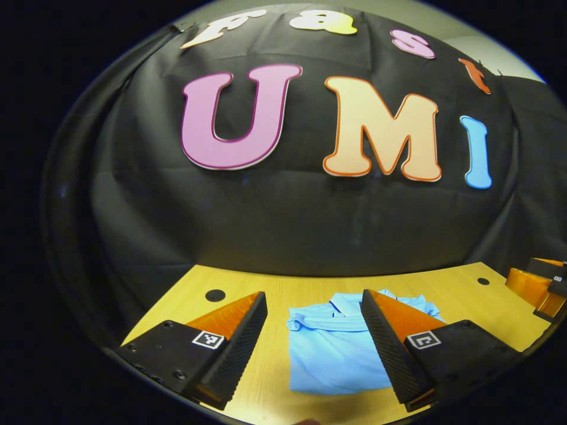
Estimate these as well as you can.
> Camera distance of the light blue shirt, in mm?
235
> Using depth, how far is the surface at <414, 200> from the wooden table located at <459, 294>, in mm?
338
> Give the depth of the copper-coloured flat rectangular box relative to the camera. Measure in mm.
Copper-coloured flat rectangular box not visible
